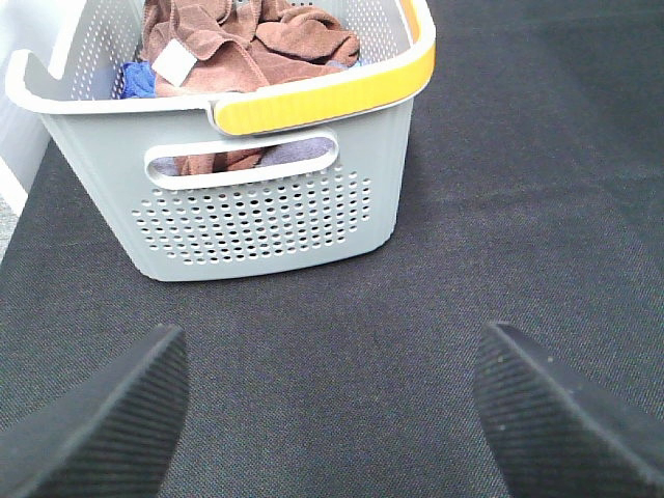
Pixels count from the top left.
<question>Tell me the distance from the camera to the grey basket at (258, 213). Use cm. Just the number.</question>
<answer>37.2</answer>
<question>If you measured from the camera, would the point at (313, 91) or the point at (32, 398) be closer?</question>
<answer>point at (313, 91)</answer>
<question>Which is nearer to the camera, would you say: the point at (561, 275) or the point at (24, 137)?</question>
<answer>point at (561, 275)</answer>
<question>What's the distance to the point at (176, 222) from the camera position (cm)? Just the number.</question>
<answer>36.6</answer>
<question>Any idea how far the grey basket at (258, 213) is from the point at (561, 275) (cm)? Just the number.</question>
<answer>25.5</answer>
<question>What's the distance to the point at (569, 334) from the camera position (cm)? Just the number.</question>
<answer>39.3</answer>
